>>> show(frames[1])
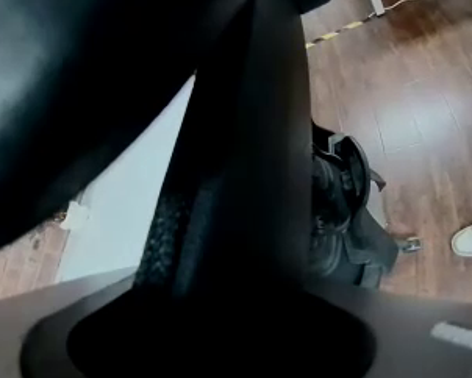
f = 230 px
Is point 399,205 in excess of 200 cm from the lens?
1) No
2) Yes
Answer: 1
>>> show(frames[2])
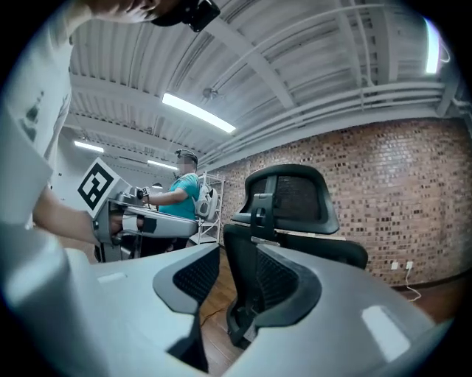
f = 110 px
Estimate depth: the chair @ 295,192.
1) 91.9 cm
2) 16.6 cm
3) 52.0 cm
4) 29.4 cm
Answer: 4
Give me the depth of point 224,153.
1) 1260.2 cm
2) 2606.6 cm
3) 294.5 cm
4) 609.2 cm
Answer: 3
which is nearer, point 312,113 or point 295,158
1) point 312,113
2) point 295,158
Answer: 1
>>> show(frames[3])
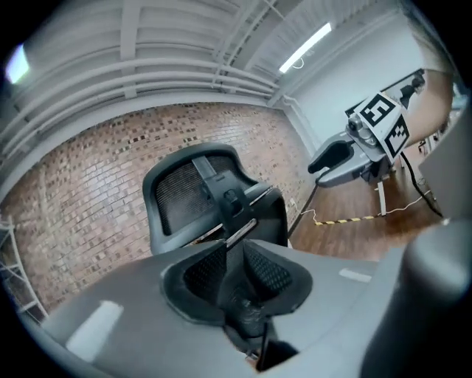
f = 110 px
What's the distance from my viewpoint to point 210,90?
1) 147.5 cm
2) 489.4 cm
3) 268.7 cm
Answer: 1
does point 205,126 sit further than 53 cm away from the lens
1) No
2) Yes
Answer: 2
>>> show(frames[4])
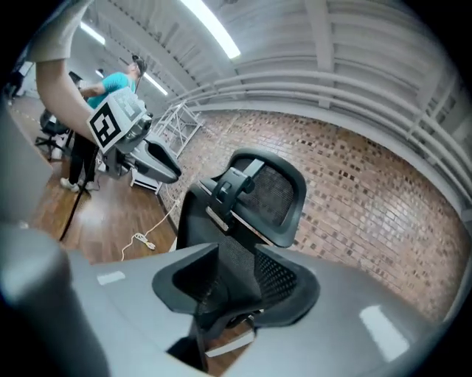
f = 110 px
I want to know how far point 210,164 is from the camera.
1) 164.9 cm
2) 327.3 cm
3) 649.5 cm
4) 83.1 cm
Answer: 1
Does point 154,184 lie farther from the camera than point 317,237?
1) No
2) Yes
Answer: 2
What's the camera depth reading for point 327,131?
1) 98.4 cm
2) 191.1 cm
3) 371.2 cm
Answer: 1
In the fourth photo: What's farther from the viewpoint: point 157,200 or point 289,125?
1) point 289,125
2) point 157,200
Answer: 2
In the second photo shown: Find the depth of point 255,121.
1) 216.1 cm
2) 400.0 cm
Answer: 1
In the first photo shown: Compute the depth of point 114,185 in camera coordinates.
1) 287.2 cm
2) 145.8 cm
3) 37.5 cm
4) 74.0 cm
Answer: 4
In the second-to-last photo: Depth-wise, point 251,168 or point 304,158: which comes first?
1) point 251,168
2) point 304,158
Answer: 1
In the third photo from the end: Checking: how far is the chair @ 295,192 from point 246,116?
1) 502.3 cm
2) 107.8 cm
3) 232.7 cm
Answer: 3
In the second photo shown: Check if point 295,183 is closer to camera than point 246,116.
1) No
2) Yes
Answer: 2
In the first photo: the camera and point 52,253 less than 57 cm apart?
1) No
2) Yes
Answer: 1
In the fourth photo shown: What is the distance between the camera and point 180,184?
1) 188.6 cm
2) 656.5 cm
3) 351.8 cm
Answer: 1
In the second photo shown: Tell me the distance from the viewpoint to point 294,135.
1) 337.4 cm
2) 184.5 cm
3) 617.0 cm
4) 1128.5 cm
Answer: 2
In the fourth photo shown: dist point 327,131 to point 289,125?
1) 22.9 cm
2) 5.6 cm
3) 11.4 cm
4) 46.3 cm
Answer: 4
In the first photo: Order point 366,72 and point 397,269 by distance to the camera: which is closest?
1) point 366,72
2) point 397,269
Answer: 2
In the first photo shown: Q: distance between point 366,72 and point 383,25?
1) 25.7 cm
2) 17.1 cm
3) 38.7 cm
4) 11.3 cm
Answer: 3
